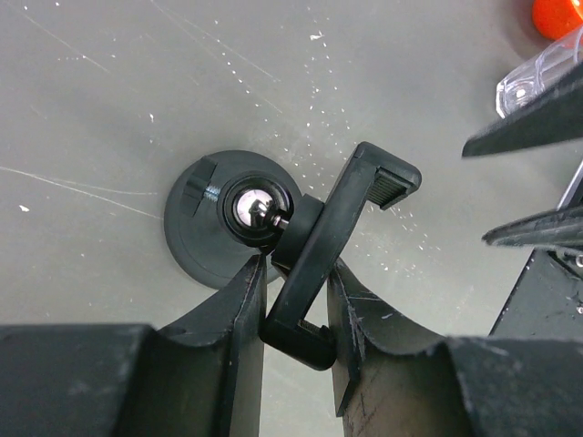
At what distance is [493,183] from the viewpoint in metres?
0.365

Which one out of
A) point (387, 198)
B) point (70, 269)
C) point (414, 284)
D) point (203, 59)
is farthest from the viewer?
point (414, 284)

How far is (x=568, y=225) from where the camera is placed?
151mm

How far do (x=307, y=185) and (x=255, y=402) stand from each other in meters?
0.230

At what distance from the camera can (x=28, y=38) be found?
0.857 ft

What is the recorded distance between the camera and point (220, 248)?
286mm

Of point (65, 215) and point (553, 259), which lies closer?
point (65, 215)

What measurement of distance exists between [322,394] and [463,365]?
0.310 m

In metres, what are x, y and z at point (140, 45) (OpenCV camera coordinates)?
(-0.124, -0.138, 0.281)

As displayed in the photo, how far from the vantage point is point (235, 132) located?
0.298 meters

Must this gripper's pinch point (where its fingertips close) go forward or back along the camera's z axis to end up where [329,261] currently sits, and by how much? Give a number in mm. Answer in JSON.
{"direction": "back", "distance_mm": 37}

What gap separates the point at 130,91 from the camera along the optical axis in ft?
0.911

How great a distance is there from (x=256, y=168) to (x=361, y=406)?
0.790 feet

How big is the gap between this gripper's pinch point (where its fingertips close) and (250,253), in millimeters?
146

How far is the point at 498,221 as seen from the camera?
0.364 metres

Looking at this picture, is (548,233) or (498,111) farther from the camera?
(498,111)

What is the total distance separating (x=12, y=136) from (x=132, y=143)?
81mm

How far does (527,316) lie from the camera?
14.40 inches

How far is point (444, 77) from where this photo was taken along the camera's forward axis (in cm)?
35.4

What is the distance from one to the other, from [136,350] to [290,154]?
28.3cm

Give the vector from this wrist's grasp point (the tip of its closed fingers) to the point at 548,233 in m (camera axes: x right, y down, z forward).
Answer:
(0.111, -0.013, 0.006)

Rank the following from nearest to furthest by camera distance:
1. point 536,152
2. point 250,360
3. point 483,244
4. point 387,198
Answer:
point 250,360
point 387,198
point 483,244
point 536,152

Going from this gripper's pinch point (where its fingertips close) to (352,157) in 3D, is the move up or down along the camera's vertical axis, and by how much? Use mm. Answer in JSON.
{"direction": "up", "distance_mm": 39}

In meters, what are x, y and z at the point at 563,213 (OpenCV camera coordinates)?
(0.117, -0.002, 0.154)

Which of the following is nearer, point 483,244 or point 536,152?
point 483,244

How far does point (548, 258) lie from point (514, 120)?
0.277 metres

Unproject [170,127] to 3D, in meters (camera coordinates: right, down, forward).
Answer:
(-0.101, -0.074, 0.285)
